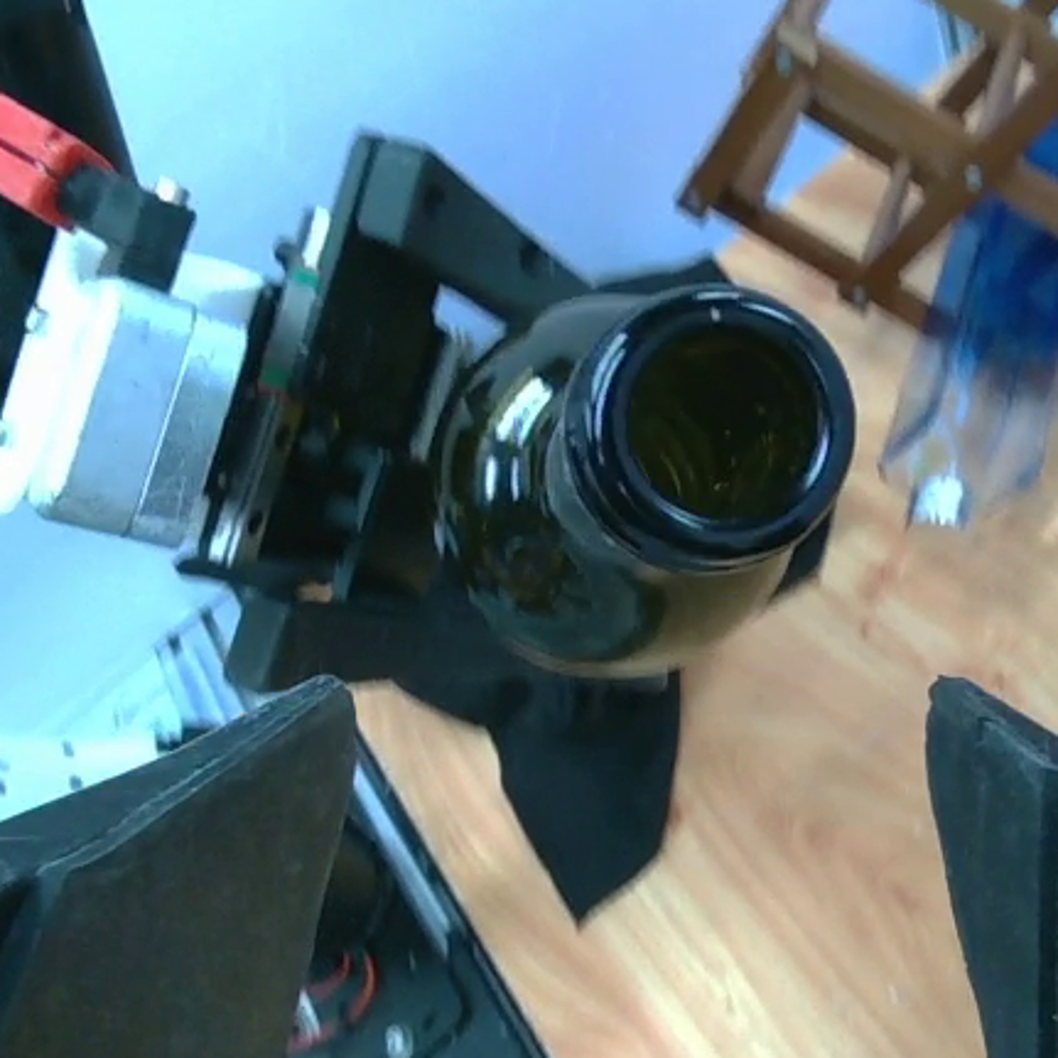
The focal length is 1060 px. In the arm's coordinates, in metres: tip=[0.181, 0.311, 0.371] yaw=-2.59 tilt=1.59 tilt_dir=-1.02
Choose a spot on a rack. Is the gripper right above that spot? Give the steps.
Rack: pixel (816, 84)
Where the gripper would land: below the picture
Error right in the picture ≈ 0.029 m
Error up in the picture ≈ 0.410 m
Picture right, in the arm's axes = (cos(yaw), sin(yaw)) = (cos(-2.59), sin(-2.59)) = (-0.852, -0.524)
Picture up, in the arm's axes = (-sin(yaw), cos(yaw)) = (0.524, -0.852)
Move = error right × picture right + error up × picture up = 0.029 × (-0.852, -0.524) + 0.410 × (0.524, -0.852) = (0.190, -0.365) m
Goal = tip + move = (0.181, 0.311) + (0.190, -0.365) = (0.371, -0.054) m
Length of the move = √(0.190² + (-0.365)²) = 0.411 m
Lined up (within 0.02 m)? 0.411 ≥ 0.02, so no
